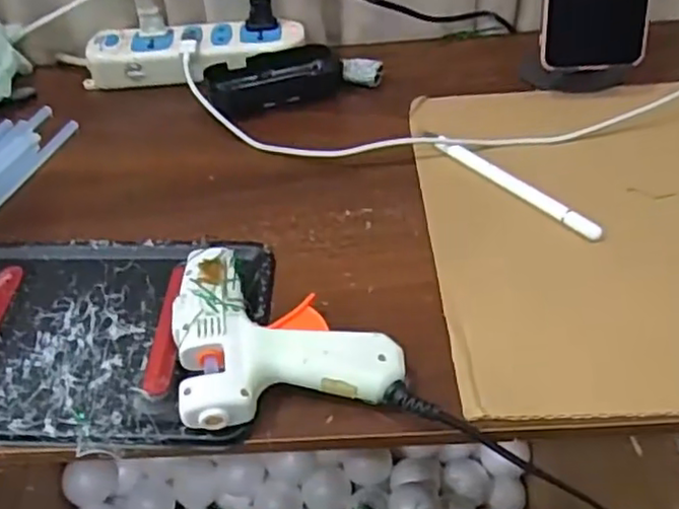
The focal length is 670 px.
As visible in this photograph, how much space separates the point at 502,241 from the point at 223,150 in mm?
222

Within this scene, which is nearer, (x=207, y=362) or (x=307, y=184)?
(x=207, y=362)

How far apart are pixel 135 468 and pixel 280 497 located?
183 millimetres

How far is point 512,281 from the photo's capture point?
397 millimetres

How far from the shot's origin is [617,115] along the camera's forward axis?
499mm

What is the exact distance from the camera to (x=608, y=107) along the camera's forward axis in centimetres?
50.7

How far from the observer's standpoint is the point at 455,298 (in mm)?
389

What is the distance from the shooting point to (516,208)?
42.8cm

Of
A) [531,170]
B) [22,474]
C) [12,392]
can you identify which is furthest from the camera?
[22,474]

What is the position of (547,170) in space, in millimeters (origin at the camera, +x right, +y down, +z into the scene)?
(140, -57, 459)

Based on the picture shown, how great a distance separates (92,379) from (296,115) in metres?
0.275

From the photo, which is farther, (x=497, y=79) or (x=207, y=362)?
(x=497, y=79)

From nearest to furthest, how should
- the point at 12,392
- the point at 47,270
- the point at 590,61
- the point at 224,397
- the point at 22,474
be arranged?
1. the point at 224,397
2. the point at 12,392
3. the point at 47,270
4. the point at 590,61
5. the point at 22,474

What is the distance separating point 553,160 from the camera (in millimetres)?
466

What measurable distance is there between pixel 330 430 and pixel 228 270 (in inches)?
4.21

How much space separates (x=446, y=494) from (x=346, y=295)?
48.2 cm

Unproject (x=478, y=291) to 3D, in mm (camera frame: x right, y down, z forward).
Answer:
(80, 21, 392)

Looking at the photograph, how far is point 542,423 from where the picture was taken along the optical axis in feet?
1.093

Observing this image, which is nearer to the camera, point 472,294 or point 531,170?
point 472,294

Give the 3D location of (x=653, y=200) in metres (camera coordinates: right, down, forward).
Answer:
(0.203, -0.035, 0.445)

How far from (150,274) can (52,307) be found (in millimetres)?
61

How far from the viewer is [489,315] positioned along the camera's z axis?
15.01 inches

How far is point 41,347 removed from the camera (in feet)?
1.220
